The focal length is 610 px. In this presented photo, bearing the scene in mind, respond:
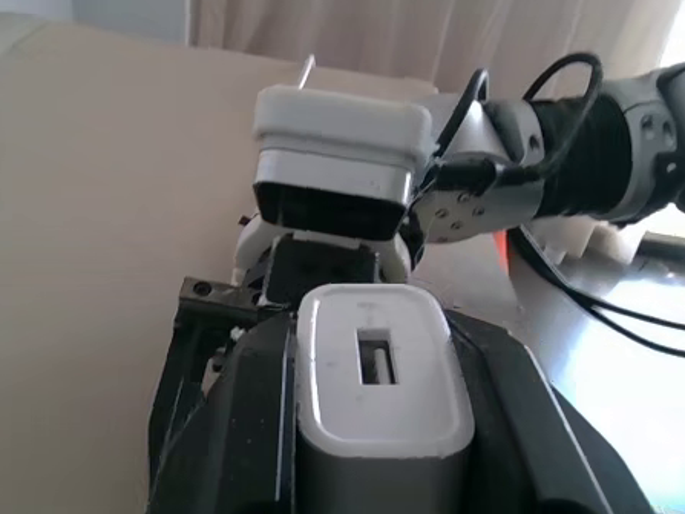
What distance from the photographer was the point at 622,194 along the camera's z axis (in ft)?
0.968

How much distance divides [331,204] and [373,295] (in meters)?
0.080

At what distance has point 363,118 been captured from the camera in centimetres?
16.3

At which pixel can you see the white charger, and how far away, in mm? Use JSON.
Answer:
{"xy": [376, 378], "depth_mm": 84}

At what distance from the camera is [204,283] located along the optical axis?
8.35 inches

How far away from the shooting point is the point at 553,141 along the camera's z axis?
0.284 meters

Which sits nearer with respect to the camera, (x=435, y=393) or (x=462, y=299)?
(x=435, y=393)

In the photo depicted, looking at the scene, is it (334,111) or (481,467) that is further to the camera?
(334,111)

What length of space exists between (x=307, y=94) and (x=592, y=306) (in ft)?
0.819

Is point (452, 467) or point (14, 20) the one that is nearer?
point (452, 467)

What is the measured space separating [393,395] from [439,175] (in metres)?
0.139

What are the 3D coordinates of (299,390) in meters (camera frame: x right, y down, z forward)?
(-0.006, 0.017, 0.078)

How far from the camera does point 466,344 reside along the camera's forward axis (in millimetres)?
86

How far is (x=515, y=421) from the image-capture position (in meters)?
0.067

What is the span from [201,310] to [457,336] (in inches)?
5.11

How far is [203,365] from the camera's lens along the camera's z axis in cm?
20.1

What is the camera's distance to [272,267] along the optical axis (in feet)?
0.676

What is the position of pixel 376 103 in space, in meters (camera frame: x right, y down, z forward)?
(0.009, -0.041, 0.164)
